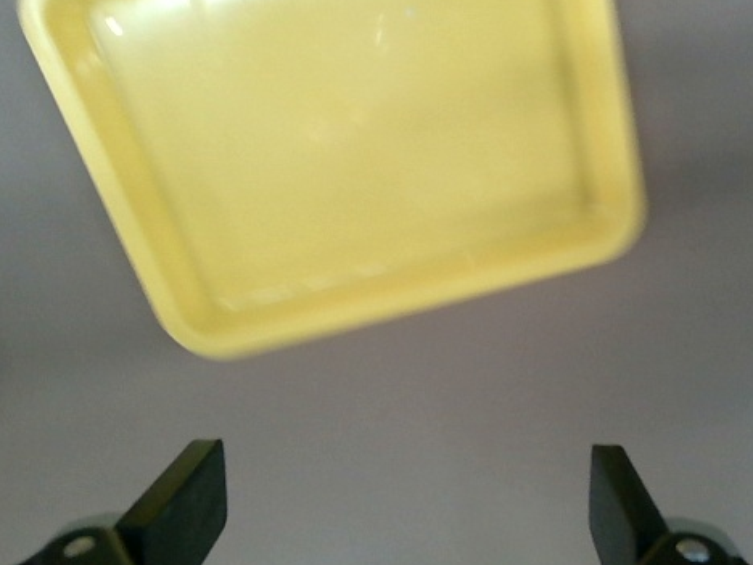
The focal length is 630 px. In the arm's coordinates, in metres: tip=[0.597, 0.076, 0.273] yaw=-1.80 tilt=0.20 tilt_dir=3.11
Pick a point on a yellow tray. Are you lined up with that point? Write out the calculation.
Yellow tray: pixel (341, 97)
Where the gripper would land: (418, 190)
Gap right in the image ≈ -0.048 m
Gap up in the image ≈ 0.065 m
Image right, in the arm's axes = (cos(yaw), sin(yaw)) = (cos(-1.80), sin(-1.80)) = (-0.227, -0.974)
Image up, in the arm's axes = (-sin(yaw), cos(yaw)) = (0.974, -0.227)
Move = gap right × image right + gap up × image up = -0.048 × (-0.227, -0.974) + 0.065 × (0.974, -0.227) = (0.074, 0.032) m
Target = tip + move = (0.597, 0.076) + (0.074, 0.032) = (0.671, 0.108) m
Distance to move = √(0.074² + 0.032²) = 0.081 m
Lined up (within 0.02 m)? 0.081 ≥ 0.02, so no
